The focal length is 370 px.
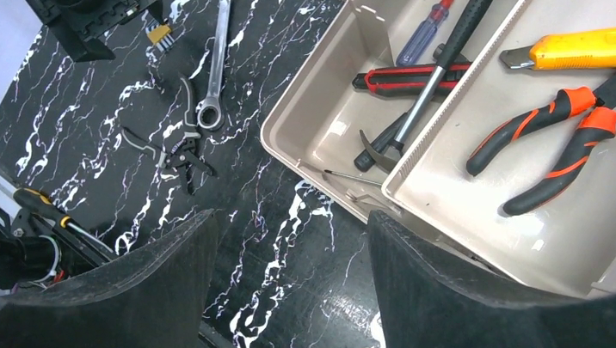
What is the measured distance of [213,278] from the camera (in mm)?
465

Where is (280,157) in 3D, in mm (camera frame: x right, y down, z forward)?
(-26, -15, 343)

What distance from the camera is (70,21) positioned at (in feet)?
1.374

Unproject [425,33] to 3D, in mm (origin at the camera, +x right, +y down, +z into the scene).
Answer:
(132, -159, 422)

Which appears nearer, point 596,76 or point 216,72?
point 596,76

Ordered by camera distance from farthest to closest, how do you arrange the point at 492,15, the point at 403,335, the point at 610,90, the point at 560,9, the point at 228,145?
the point at 228,145, the point at 492,15, the point at 560,9, the point at 610,90, the point at 403,335

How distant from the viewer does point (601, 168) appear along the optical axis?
10.10 inches

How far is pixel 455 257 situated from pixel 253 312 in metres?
0.392

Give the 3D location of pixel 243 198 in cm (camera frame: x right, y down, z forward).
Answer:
(-8.2, 3.0, 47.2)

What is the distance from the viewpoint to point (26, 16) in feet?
2.067

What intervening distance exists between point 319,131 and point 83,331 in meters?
0.400

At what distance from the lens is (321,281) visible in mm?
428

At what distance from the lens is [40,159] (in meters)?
0.583

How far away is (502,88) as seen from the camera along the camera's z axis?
286mm

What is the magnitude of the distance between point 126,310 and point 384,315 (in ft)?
0.270

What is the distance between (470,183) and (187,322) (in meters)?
0.235

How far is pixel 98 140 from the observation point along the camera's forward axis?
554mm

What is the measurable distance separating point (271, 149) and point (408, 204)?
0.133 meters

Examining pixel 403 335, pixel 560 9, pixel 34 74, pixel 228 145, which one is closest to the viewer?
pixel 403 335

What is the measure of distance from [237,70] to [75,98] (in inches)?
11.35

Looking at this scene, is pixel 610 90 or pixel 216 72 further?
pixel 216 72

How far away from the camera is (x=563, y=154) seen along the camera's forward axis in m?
0.257
